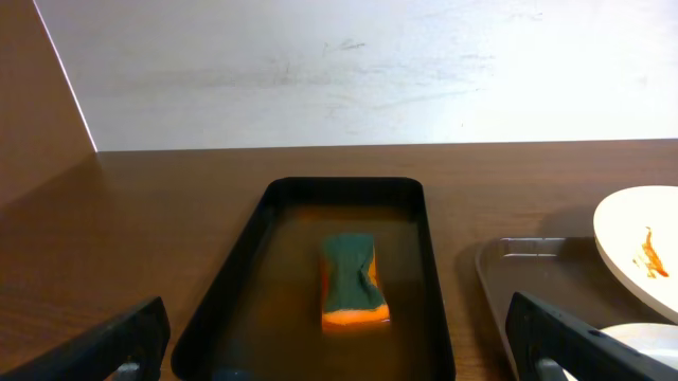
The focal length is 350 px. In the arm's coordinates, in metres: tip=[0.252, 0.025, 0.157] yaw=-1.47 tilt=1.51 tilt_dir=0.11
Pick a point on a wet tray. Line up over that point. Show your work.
Wet tray: pixel (549, 268)
Spot straight below the gripper: below the picture
Gap right in the picture ≈ 0.195 m
Gap up in the picture ≈ 0.185 m
Picture right, in the arm's axes = (cos(yaw), sin(yaw)) = (cos(-1.47), sin(-1.47)) = (0.101, -0.995)
Picture up, in the arm's axes = (-sin(yaw), cos(yaw)) = (0.995, 0.101)
Move = gap right × picture right + gap up × picture up = 0.195 × (0.101, -0.995) + 0.185 × (0.995, 0.101) = (0.204, -0.175) m
Target = tip + move = (0.252, 0.025) + (0.204, -0.175) = (0.456, -0.150) m
Length of the move = √(0.204² + (-0.175)²) = 0.269 m
Lined up to begin with (within 0.02 m)? 0.269 ≥ 0.02, so no
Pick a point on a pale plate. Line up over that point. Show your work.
Pale plate: pixel (648, 338)
Spot straight below the gripper: below the picture
Gap right in the picture ≈ 0.215 m
Gap up in the picture ≈ 0.095 m
Picture right, in the arm's axes = (cos(yaw), sin(yaw)) = (cos(-1.47), sin(-1.47)) = (0.101, -0.995)
Picture up, in the arm's axes = (-sin(yaw), cos(yaw)) = (0.995, 0.101)
Move = gap right × picture right + gap up × picture up = 0.215 × (0.101, -0.995) + 0.095 × (0.995, 0.101) = (0.116, -0.204) m
Target = tip + move = (0.252, 0.025) + (0.116, -0.204) = (0.368, -0.179) m
Length of the move = √(0.116² + (-0.204)²) = 0.235 m
Lined up to begin with (within 0.02 m)? 0.235 ≥ 0.02, so no
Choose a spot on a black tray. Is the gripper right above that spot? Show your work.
Black tray: pixel (252, 338)
Spot straight below the gripper: below the picture
Gap right in the picture ≈ -0.080 m
Gap up in the picture ≈ 0.119 m
Picture right, in the arm's axes = (cos(yaw), sin(yaw)) = (cos(-1.47), sin(-1.47)) = (0.101, -0.995)
Picture up, in the arm's axes = (-sin(yaw), cos(yaw)) = (0.995, 0.101)
Move = gap right × picture right + gap up × picture up = -0.080 × (0.101, -0.995) + 0.119 × (0.995, 0.101) = (0.110, 0.092) m
Target = tip + move = (0.252, 0.025) + (0.110, 0.092) = (0.362, 0.117) m
Length of the move = √(0.110² + 0.092²) = 0.143 m
Lined up (within 0.02 m)? 0.143 ≥ 0.02, so no
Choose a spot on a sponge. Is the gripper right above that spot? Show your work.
Sponge: pixel (354, 302)
Spot straight below the gripper: below the picture
Gap right in the picture ≈ 0.005 m
Gap up in the picture ≈ 0.134 m
Picture right, in the arm's axes = (cos(yaw), sin(yaw)) = (cos(-1.47), sin(-1.47)) = (0.101, -0.995)
Picture up, in the arm's axes = (-sin(yaw), cos(yaw)) = (0.995, 0.101)
Move = gap right × picture right + gap up × picture up = 0.005 × (0.101, -0.995) + 0.134 × (0.995, 0.101) = (0.134, 0.009) m
Target = tip + move = (0.252, 0.025) + (0.134, 0.009) = (0.386, 0.034) m
Length of the move = √(0.134² + 0.009²) = 0.134 m
Lined up (within 0.02 m)? 0.134 ≥ 0.02, so no
